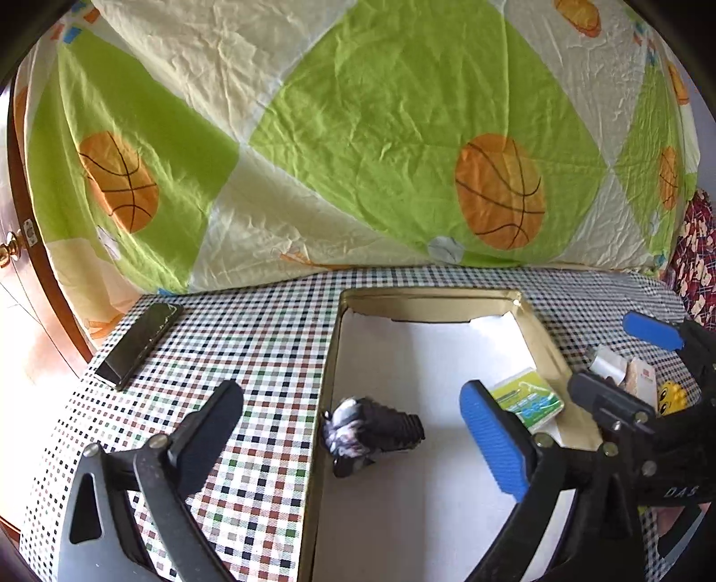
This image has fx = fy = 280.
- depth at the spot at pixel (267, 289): 373 mm.
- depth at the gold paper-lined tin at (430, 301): 281 mm.
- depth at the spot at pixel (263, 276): 368 mm.
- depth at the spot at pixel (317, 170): 281 mm.
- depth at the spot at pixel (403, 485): 155 mm.
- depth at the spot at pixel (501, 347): 253 mm.
